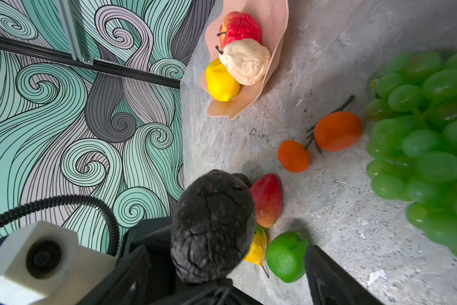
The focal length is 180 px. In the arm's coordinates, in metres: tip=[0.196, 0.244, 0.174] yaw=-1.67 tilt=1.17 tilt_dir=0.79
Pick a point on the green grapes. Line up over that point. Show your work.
Green grapes: at (423, 149)
Where the gripper would land: (231, 253)
Error right in the image: about 0.054 m
Error up in the image: about 0.055 m
Image right, in the arm's axes = (cos(yaw), sin(yaw)) = (cos(-1.67), sin(-1.67)) = (-0.099, -0.995)
Image up, in the arm's axes = (-sin(yaw), cos(yaw)) = (0.995, -0.099)
Move = error right * image right + error up * image up = 0.054 * (-0.099, -0.995) + 0.055 * (0.995, -0.099) = (0.049, -0.059) m
Goal = tip + move = (0.196, 0.244) + (0.049, -0.059) = (0.245, 0.185) m
Length of the move = sqrt(0.049^2 + (-0.059)^2) = 0.077 m
Lined up to begin with (within 0.02 m)? 0.077 >= 0.02, so no
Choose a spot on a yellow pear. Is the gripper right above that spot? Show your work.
Yellow pear: at (257, 249)
Where the gripper would land: (231, 253)
Error right in the image: about -0.139 m (measured parallel to the ground, though from here the point appears right of the landing spot)
Error up in the image: about -0.058 m (measured parallel to the ground, though from here the point appears above the landing spot)
Image right, in the arm's axes = (cos(yaw), sin(yaw)) = (cos(-1.67), sin(-1.67)) = (-0.099, -0.995)
Image up, in the arm's axes = (-sin(yaw), cos(yaw)) = (0.995, -0.099)
Move = error right * image right + error up * image up = -0.139 * (-0.099, -0.995) + (-0.058) * (0.995, -0.099) = (-0.044, 0.144) m
Goal = tip + move = (0.196, 0.244) + (-0.044, 0.144) = (0.152, 0.388) m
Length of the move = sqrt((-0.044)^2 + 0.144^2) = 0.151 m
Lined up (within 0.02 m)? 0.151 >= 0.02, so no
